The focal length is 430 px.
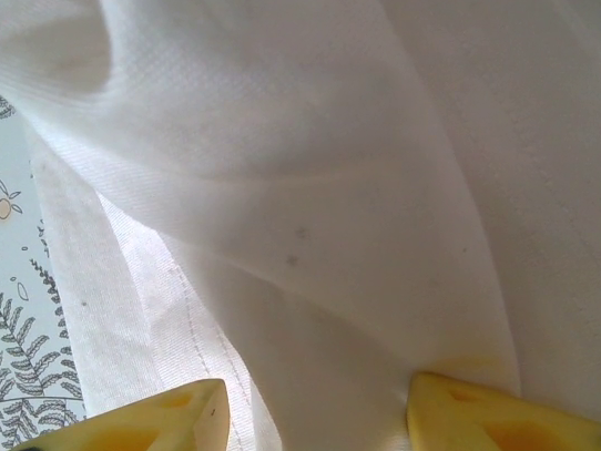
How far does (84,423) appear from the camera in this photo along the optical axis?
0.236 ft

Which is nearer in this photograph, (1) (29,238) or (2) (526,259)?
(2) (526,259)

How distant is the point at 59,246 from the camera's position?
6.05 inches

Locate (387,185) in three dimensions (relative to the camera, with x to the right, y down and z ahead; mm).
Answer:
(20, -9, 99)

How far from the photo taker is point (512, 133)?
0.292 feet

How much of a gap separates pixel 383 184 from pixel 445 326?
0.113 ft

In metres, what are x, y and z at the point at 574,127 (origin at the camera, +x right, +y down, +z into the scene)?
(0.055, -0.019, 0.084)

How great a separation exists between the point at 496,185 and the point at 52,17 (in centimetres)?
14.9

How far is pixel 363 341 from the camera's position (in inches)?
3.91

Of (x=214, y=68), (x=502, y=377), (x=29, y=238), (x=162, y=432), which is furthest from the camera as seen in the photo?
(x=29, y=238)

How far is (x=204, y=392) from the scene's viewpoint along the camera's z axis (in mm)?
82

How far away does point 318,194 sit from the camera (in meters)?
0.104

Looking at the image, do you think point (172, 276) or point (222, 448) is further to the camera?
point (172, 276)

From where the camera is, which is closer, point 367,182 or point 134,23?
point 367,182

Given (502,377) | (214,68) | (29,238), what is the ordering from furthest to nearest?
(29,238) → (214,68) → (502,377)

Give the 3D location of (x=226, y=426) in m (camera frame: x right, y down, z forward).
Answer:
(-0.015, 0.042, 0.090)

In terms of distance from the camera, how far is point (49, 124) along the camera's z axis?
0.144 metres

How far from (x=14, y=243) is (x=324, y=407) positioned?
0.444 ft

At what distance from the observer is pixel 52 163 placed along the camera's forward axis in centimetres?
15.5

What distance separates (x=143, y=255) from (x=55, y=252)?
4.4cm

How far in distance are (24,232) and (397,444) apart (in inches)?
5.85

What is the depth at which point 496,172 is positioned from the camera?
0.297 ft
